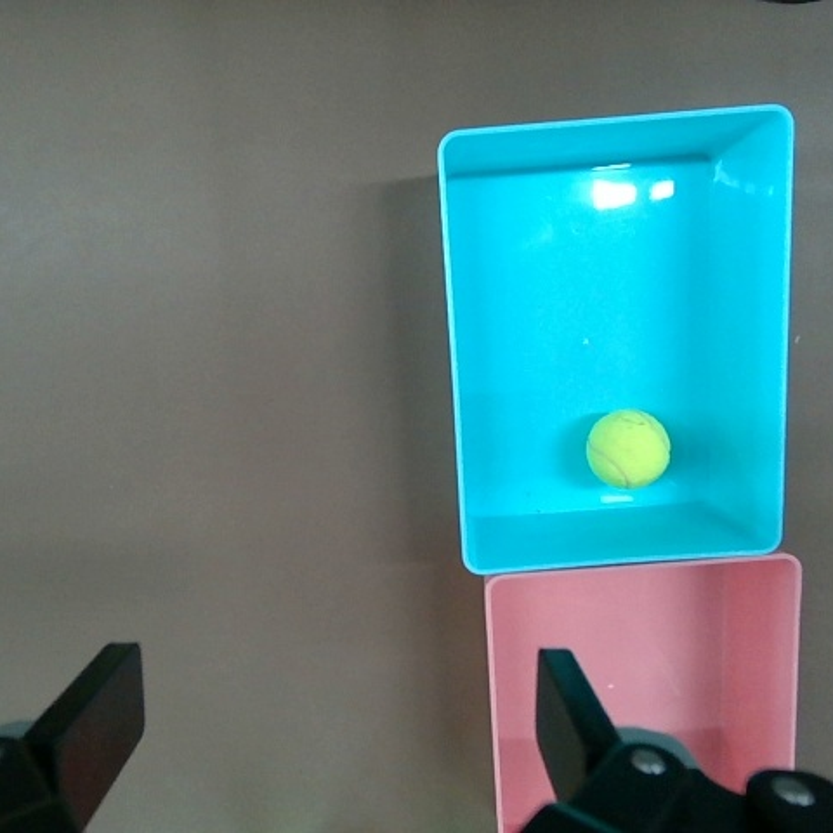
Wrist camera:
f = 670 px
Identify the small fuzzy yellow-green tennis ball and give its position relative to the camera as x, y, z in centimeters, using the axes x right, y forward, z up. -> [19.2, 53.4, -1.9]
